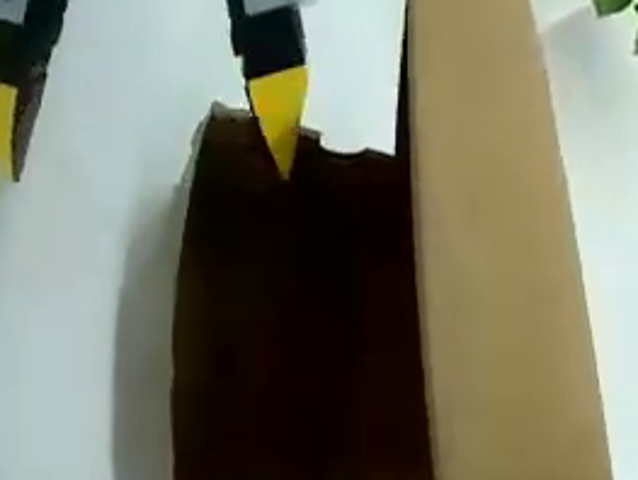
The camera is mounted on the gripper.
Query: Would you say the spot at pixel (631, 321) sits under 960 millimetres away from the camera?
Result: Yes.
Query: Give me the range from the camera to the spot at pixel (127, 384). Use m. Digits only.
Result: 0.265
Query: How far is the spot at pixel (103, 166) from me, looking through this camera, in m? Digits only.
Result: 0.301
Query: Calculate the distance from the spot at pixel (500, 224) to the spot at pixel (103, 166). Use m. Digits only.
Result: 0.264
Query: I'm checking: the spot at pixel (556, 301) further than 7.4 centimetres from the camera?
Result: Yes.
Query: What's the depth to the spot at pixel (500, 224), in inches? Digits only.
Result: 4.6
